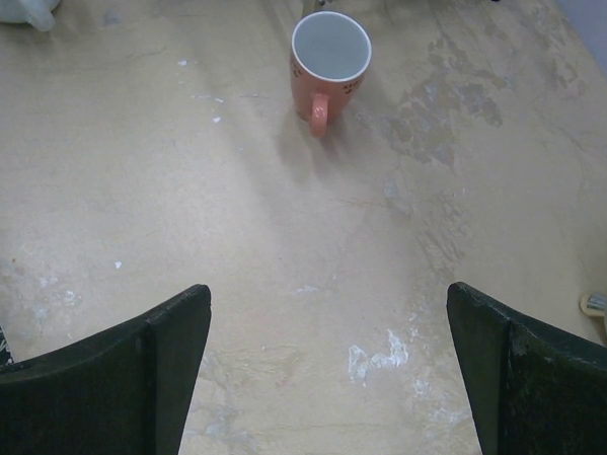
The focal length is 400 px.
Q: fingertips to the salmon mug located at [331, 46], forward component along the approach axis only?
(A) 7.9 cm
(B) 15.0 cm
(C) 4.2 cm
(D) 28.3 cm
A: D
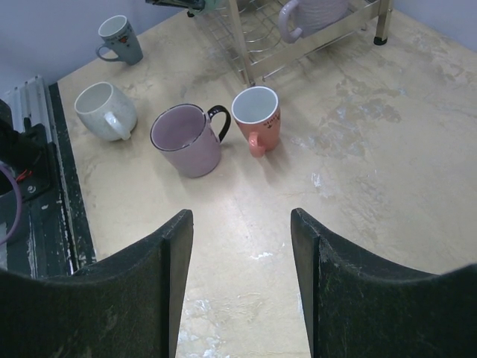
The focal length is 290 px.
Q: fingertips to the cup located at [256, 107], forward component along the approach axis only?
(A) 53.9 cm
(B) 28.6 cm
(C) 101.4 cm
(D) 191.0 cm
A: B
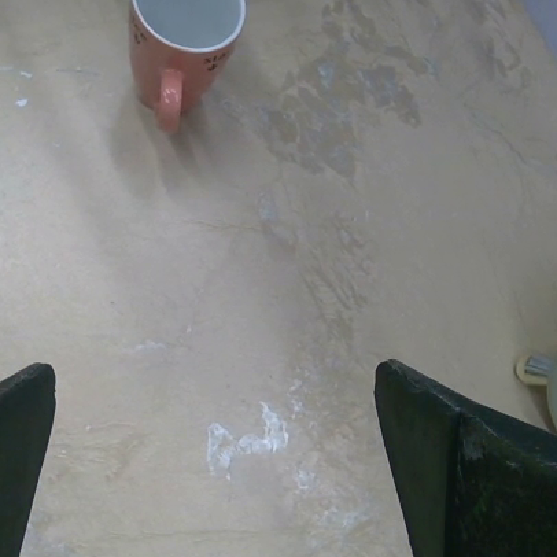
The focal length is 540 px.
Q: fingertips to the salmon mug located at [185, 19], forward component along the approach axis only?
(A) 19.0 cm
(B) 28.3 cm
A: B
